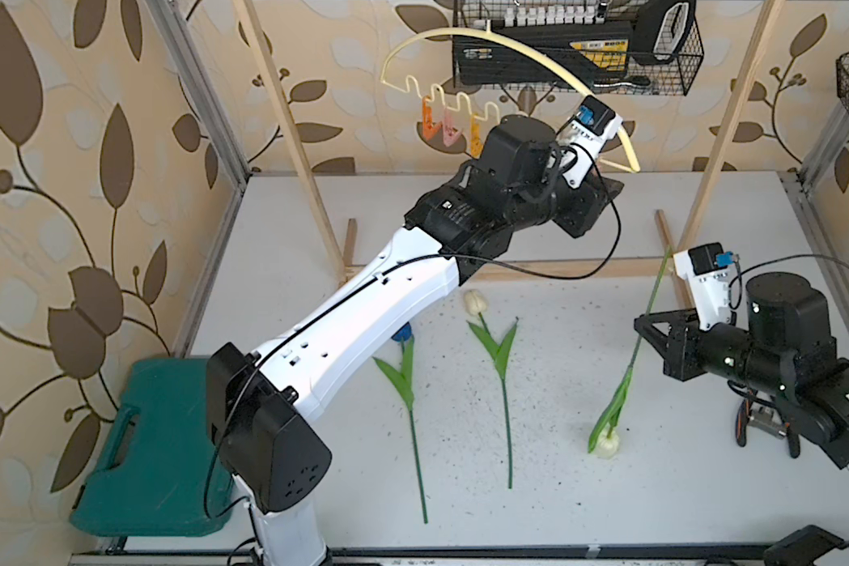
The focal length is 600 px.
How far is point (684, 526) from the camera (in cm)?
81.4
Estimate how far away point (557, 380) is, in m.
0.939
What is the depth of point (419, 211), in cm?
54.7
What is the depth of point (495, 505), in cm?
83.8
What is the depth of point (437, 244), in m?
0.526
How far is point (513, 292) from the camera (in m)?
1.051
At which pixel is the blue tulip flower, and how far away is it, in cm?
(405, 380), 93.3 cm
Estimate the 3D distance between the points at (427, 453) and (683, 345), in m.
0.433
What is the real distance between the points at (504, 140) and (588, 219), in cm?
15.8
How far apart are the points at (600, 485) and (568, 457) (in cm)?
5.7
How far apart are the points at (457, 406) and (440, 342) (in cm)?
11.6
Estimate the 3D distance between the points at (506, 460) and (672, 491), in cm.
23.8
